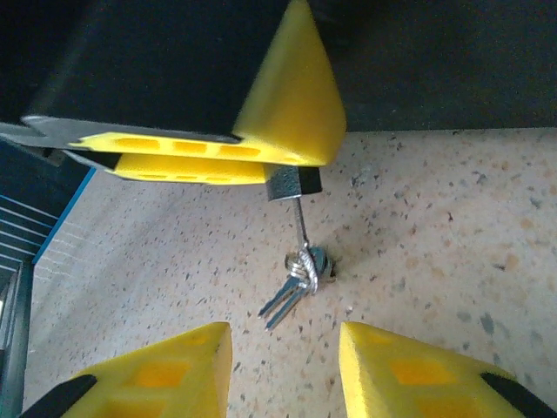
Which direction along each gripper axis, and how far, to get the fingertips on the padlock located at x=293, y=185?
0.002 m to the right / 0.036 m up / 0.022 m forward
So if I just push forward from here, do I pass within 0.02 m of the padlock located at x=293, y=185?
no
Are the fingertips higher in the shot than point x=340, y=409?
yes
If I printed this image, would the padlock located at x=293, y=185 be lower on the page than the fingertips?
no
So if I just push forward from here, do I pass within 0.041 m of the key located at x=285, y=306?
yes
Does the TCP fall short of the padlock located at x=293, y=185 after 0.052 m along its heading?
no
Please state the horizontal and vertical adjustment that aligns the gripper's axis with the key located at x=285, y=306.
0.001 m to the right / 0.024 m down
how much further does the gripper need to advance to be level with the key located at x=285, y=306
0.040 m
